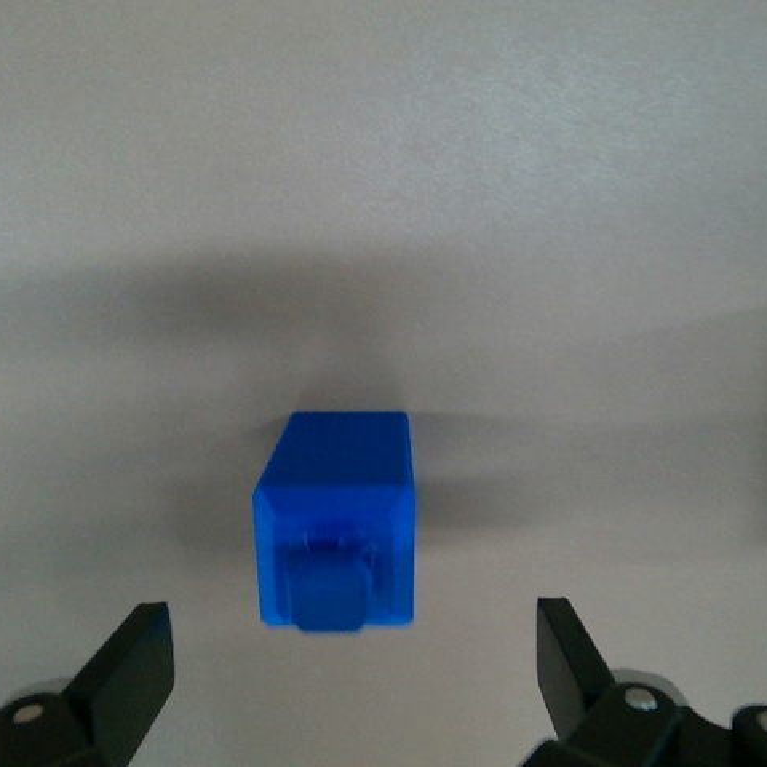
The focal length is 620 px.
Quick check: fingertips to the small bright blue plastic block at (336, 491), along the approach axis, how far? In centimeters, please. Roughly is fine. 2 centimetres
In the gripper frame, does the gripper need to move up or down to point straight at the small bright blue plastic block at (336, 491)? Up
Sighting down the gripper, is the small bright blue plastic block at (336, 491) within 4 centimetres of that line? Yes
